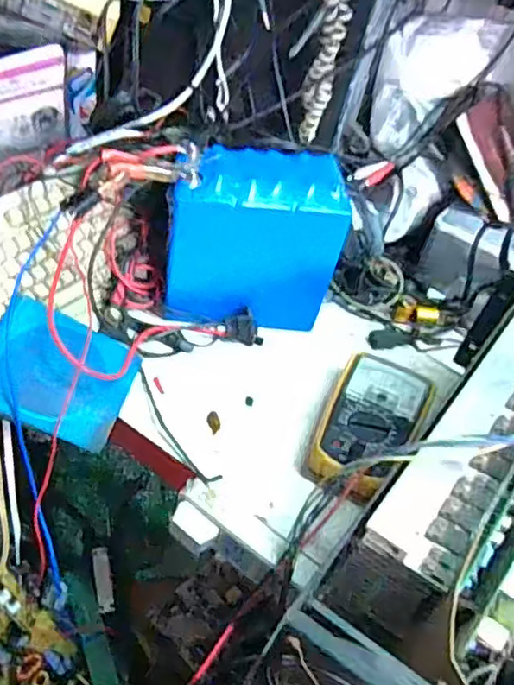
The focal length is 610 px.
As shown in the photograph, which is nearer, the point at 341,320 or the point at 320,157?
the point at 320,157

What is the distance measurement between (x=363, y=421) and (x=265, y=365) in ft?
0.444

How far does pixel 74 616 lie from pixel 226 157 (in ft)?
2.023

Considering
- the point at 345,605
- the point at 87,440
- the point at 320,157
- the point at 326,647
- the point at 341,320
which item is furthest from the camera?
the point at 341,320

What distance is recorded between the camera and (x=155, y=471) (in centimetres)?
88.8

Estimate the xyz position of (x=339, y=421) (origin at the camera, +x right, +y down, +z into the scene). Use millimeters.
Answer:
(76, 79, 609)

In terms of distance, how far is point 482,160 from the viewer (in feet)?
2.592

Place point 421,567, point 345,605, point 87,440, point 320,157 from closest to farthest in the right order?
point 421,567 < point 345,605 < point 87,440 < point 320,157

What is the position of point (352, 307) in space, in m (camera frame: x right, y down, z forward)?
(0.112, -0.040, 0.804)

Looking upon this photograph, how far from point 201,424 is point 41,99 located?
488 millimetres

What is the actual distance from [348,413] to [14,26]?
585 millimetres

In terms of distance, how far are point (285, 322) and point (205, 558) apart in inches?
13.98

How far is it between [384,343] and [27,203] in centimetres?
44.2

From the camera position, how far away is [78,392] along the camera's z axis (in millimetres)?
600

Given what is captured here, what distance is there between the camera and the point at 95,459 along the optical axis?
0.888 m

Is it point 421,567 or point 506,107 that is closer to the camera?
point 421,567

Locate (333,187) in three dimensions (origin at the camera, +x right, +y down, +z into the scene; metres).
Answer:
(0.072, -0.154, 0.670)

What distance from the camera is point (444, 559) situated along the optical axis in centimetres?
43.5

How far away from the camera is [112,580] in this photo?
0.815 metres

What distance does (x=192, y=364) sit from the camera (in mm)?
676

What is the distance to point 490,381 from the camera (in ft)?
1.821

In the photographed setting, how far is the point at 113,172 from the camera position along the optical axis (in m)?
0.595
